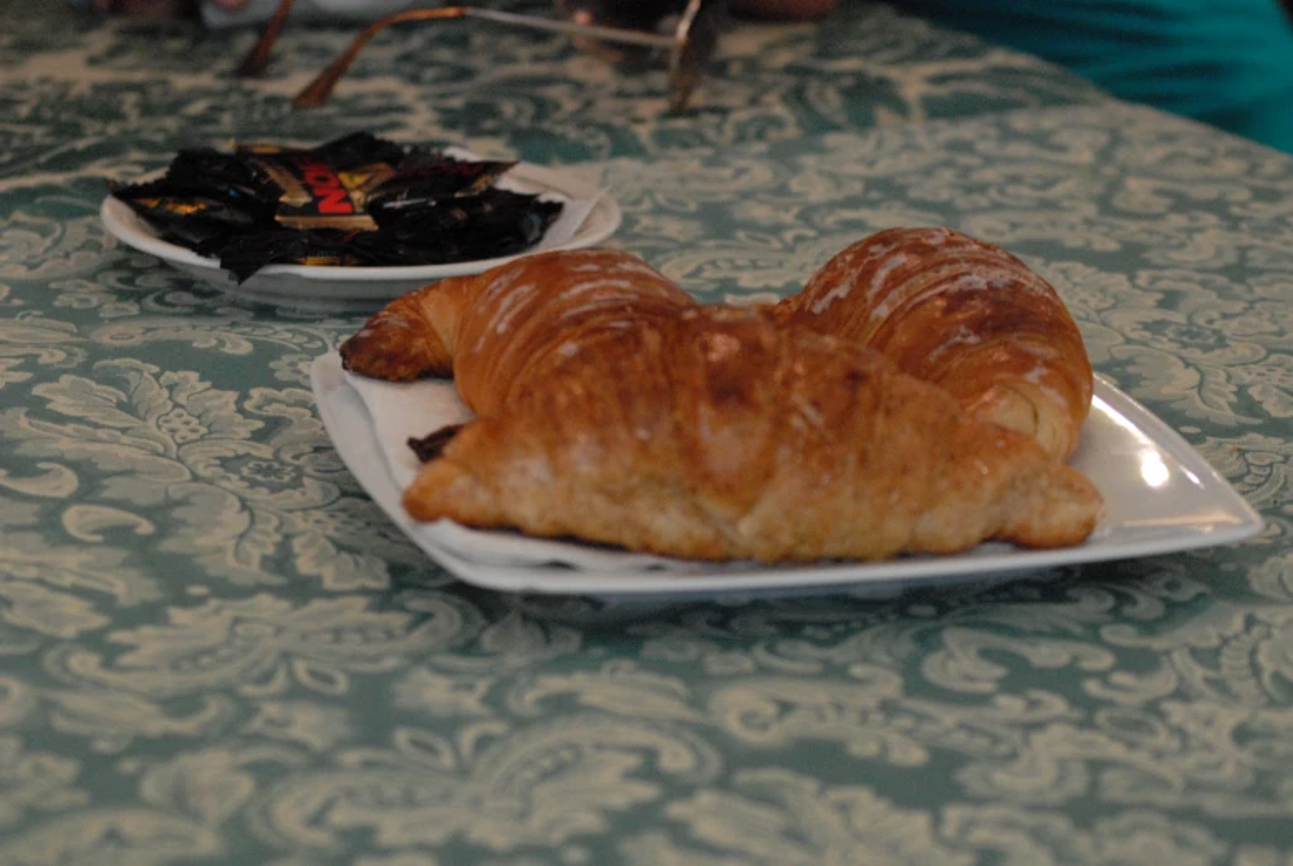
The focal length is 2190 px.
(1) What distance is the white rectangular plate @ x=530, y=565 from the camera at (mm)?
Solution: ~485 millimetres
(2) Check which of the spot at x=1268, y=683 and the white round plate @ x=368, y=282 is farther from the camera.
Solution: The white round plate @ x=368, y=282
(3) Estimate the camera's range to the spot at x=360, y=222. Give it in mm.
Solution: ~707 millimetres
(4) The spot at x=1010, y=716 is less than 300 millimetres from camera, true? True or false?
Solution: False
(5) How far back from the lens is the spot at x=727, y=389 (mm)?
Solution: ~484 millimetres
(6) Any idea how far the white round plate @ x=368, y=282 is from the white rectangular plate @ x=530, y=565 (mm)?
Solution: ~216 millimetres
